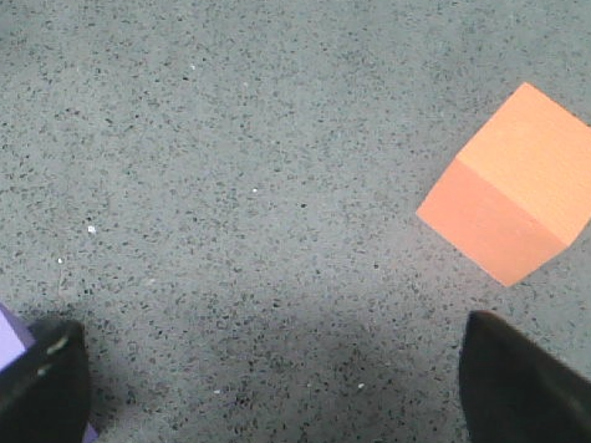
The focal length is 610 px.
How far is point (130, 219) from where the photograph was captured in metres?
0.304

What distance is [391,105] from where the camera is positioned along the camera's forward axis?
0.354m

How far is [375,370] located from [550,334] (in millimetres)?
92

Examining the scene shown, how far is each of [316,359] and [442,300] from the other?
0.071 m

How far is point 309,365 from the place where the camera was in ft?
0.949

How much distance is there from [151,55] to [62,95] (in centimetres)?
5.4

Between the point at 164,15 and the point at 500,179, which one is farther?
the point at 164,15

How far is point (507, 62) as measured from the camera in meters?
0.379

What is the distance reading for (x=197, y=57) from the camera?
0.348 m

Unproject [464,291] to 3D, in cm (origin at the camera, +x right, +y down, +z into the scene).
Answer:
(8.5, 3.5, 31.5)

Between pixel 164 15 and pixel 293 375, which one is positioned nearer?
pixel 293 375

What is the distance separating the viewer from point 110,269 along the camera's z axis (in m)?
0.293

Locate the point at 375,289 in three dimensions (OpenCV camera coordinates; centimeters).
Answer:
(4.0, 3.4, 30.9)

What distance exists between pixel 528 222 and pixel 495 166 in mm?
28

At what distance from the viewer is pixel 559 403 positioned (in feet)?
0.276

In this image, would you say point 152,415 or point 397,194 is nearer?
point 152,415

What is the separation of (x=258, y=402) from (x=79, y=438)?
18.1 cm

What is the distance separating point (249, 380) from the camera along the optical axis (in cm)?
28.2

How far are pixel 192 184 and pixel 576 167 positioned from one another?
183 mm

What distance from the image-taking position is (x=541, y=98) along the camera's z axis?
0.293 m

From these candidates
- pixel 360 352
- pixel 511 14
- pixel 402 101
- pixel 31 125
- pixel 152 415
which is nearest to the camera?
pixel 152 415

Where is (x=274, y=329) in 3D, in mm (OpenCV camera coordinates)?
(-10, 51, 293)

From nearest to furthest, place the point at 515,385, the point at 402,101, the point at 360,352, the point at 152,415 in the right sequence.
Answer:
the point at 515,385
the point at 152,415
the point at 360,352
the point at 402,101
